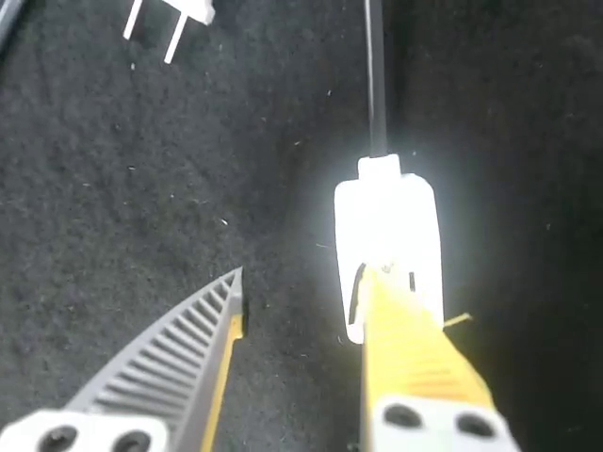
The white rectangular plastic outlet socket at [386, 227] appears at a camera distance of 129mm.
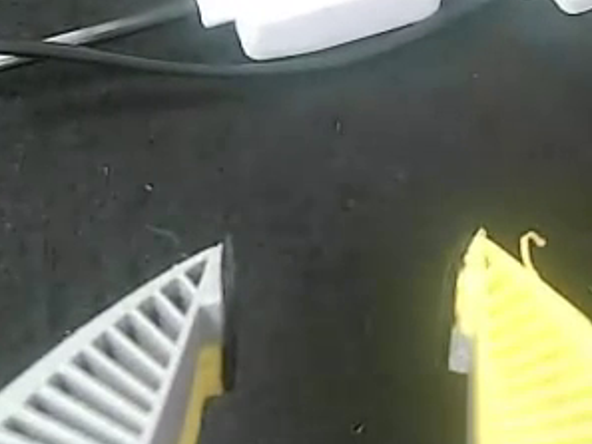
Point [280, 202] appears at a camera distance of 191mm.
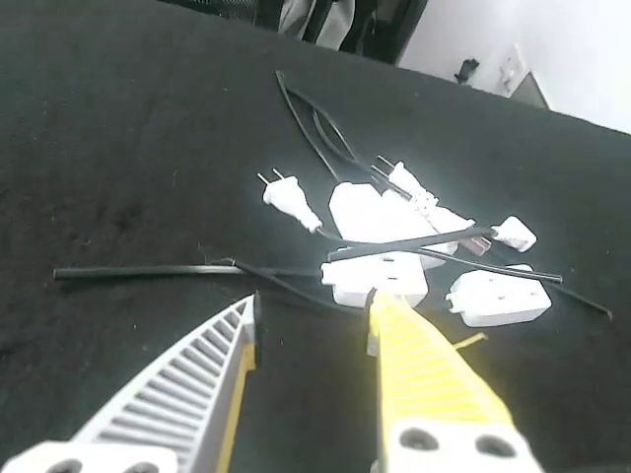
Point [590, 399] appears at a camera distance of 248mm.
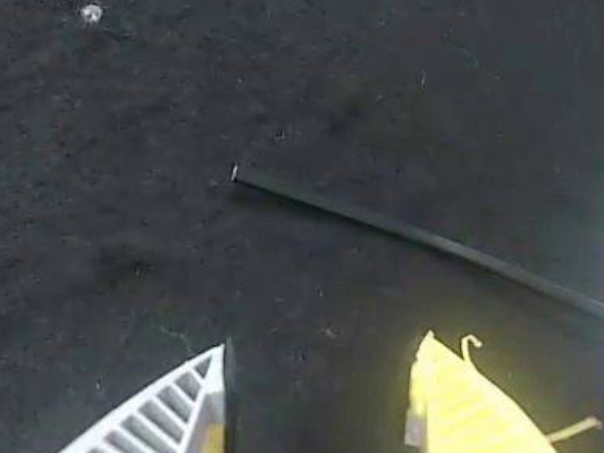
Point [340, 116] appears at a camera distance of 238mm.
